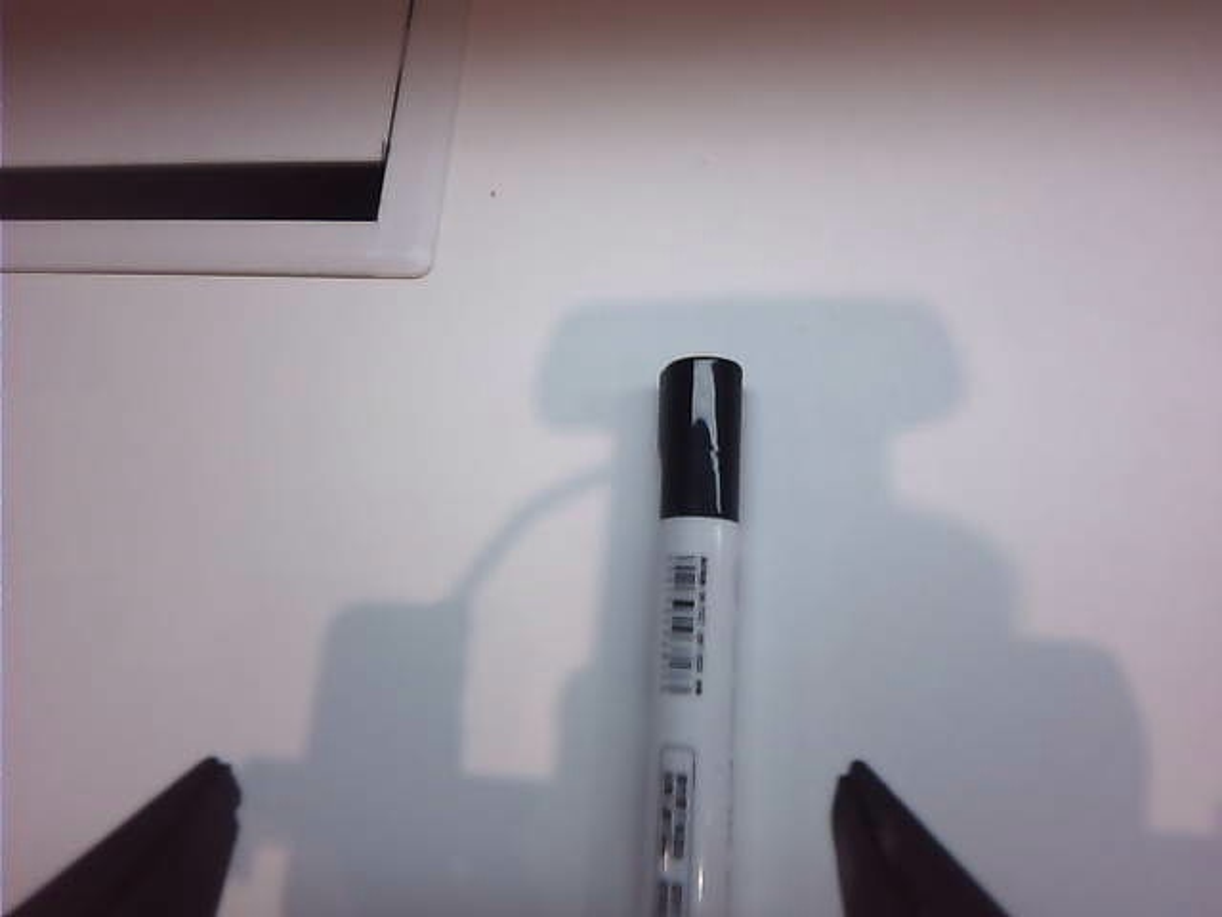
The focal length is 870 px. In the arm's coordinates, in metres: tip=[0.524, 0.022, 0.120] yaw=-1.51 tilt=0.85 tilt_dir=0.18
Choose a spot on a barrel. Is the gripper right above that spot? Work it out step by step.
Barrel: pixel (688, 652)
Where the gripper would land: (632, 764)
Offset right in the picture: about 0.012 m
Offset up in the picture: about 0.019 m
Picture right, in the arm's axes = (cos(yaw), sin(yaw)) = (cos(-1.51), sin(-1.51)) = (0.061, -0.998)
Picture up, in the arm's axes = (-sin(yaw), cos(yaw)) = (0.998, 0.061)
Move = offset right * picture right + offset up * picture up = 0.012 * (0.061, -0.998) + 0.019 * (0.998, 0.061) = (0.020, -0.011) m
Target = tip + move = (0.524, 0.022) + (0.020, -0.011) = (0.544, 0.011) m
Distance to move = sqrt(0.020^2 + (-0.011)^2) = 0.023 m
Lined up (within 0.02 m)? 0.023 >= 0.02, so no
